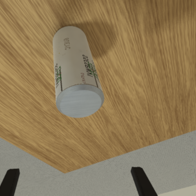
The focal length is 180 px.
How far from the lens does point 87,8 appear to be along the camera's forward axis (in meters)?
0.254

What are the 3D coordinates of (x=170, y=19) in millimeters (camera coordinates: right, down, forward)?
(112, -122, 295)

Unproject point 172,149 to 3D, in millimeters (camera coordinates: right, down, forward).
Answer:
(919, 647, 2381)

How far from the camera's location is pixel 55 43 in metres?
0.249

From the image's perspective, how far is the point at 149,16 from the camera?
283 mm

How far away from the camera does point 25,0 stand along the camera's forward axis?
8.99 inches

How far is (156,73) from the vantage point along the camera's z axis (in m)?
0.376

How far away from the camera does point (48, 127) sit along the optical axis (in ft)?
1.437

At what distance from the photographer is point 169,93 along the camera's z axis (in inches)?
17.03

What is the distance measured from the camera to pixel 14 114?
380mm

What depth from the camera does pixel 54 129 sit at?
1.472 ft
